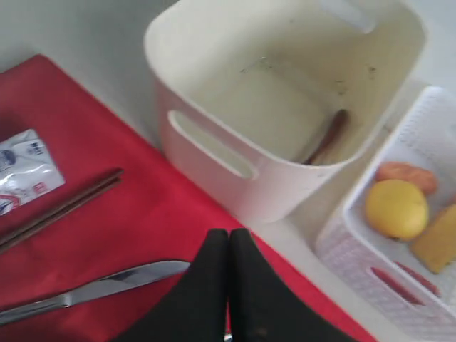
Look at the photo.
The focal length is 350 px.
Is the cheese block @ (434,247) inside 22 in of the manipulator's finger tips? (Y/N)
Y

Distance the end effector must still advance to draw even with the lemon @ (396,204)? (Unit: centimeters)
19.1 cm

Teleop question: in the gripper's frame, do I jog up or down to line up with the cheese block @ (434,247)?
down

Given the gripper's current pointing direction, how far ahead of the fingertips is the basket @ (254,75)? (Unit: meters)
0.357 m

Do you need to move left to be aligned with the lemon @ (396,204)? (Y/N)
N

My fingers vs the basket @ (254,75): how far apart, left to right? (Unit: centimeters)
right 3.8 cm

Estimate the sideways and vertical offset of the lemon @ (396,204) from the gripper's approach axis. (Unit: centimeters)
right 15.9 cm, then down 8.3 cm

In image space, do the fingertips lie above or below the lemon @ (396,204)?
below

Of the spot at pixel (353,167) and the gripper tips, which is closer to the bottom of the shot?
the gripper tips

